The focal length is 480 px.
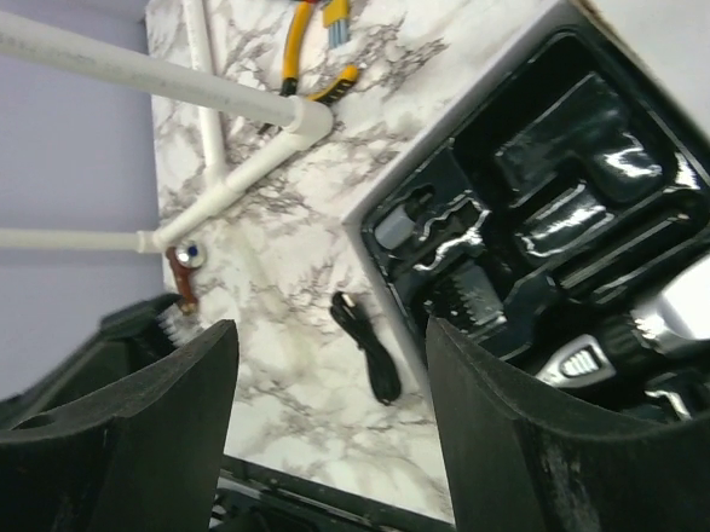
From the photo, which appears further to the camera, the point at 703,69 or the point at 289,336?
the point at 289,336

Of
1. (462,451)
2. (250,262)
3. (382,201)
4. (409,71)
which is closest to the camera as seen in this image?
(462,451)

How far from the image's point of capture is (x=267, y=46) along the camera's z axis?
1.762 ft

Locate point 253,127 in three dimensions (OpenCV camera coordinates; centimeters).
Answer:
(-12.0, -16.3, 55.9)

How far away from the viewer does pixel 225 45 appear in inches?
23.73

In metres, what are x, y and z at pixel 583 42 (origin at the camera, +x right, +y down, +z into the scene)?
(0.121, -0.118, 0.250)

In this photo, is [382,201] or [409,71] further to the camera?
[409,71]

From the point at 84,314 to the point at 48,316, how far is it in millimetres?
46

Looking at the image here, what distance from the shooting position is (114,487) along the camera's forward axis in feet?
0.232

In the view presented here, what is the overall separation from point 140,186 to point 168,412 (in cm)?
78.3

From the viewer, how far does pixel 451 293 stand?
31.6 cm

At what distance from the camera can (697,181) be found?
8.55 inches

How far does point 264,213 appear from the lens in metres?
0.547

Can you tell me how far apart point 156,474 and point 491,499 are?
61mm

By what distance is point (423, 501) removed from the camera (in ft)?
1.295

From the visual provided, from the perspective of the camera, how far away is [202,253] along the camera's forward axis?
0.644 metres

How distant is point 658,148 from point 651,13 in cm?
6.2

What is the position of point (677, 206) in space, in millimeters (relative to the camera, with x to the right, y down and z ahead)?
(152, -28, 223)

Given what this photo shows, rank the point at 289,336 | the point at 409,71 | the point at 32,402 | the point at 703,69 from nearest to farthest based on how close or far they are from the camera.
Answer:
the point at 703,69 → the point at 32,402 → the point at 409,71 → the point at 289,336

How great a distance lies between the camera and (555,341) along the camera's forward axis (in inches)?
10.56

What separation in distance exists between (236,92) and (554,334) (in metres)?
0.295

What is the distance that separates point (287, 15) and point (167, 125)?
0.308m
